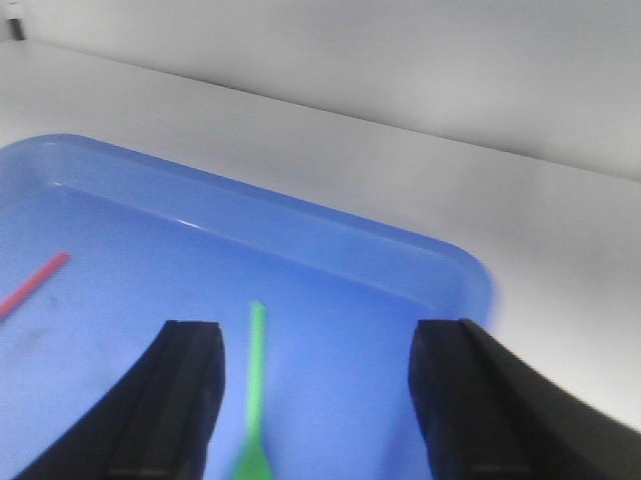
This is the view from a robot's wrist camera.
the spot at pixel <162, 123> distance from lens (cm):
43
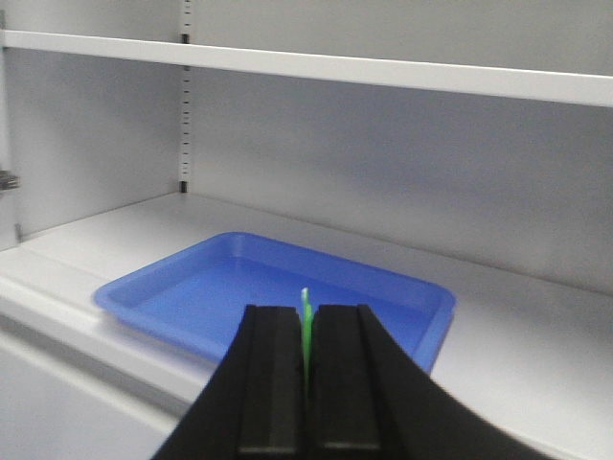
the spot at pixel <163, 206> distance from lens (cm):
86
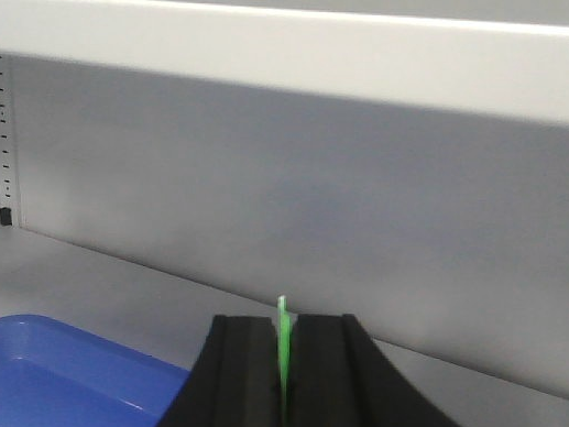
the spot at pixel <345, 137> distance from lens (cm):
50
